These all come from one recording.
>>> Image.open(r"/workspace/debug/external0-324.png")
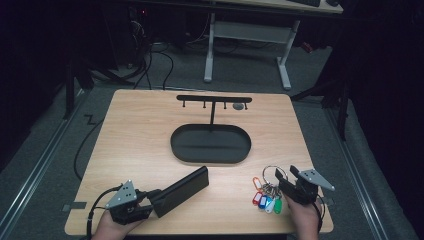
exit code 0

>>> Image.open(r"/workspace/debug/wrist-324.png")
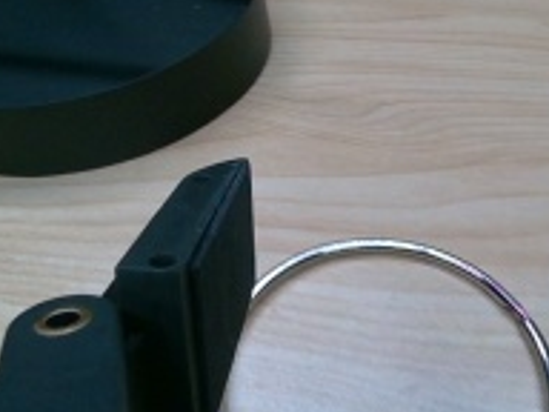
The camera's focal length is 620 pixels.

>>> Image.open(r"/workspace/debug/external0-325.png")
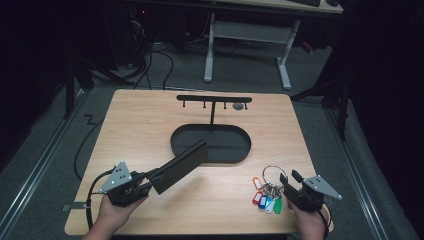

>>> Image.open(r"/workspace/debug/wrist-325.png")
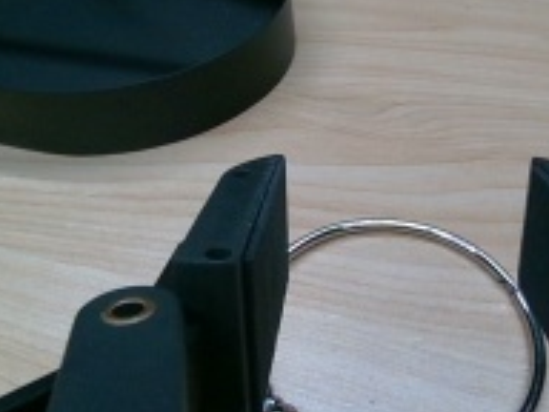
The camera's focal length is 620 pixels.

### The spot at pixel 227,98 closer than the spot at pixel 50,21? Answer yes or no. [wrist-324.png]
yes

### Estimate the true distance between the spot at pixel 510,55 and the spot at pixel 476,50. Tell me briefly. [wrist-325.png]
Best guess: 16 mm.

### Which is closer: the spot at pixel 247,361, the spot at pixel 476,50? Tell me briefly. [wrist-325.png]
Looks like the spot at pixel 247,361.

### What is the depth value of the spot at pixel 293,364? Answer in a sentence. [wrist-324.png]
It's roughly 160 mm from the lens.

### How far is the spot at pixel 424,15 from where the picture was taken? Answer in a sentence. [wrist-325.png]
It's about 307 mm away.

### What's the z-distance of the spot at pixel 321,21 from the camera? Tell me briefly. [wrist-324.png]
Close to 280 mm.

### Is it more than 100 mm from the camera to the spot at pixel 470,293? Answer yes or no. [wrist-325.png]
yes

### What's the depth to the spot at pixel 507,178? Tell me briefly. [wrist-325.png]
Roughly 216 mm from the viewpoint.

